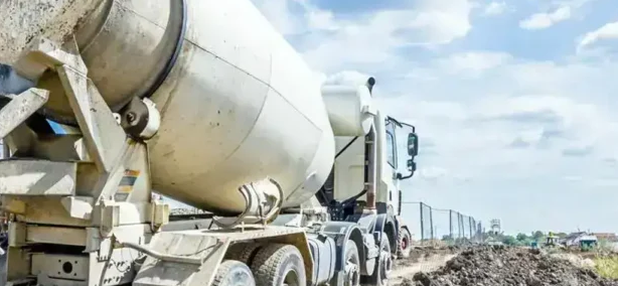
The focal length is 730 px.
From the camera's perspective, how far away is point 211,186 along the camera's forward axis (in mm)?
6851

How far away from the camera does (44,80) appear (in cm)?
510

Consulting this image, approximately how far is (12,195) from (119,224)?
2.71 ft

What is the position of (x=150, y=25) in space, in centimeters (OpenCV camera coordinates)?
(-122, -90, 552)

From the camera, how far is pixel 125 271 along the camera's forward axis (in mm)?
5811

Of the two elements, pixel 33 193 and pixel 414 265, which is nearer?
pixel 33 193

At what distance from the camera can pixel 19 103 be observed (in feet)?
15.6

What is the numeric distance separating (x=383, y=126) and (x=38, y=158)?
23.8ft

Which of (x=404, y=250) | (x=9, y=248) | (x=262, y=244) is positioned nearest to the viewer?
(x=9, y=248)

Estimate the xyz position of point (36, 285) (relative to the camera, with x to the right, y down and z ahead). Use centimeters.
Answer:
(-219, 115, 581)

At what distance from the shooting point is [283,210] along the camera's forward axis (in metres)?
9.21

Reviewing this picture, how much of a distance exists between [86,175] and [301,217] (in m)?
3.96

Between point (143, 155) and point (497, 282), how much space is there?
7.11m

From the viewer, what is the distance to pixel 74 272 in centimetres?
564

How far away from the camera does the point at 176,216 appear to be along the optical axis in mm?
8155

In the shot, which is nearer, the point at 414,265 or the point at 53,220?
the point at 53,220

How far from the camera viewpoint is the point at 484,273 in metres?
11.5

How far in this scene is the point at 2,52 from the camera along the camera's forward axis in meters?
4.89

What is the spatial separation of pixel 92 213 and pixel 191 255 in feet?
2.73

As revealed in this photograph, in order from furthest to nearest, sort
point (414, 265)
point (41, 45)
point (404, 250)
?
point (414, 265) → point (404, 250) → point (41, 45)

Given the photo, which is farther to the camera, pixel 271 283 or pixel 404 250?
pixel 404 250

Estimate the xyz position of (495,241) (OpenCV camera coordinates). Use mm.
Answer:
(8251, 4339, 32641)

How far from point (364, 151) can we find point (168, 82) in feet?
20.6
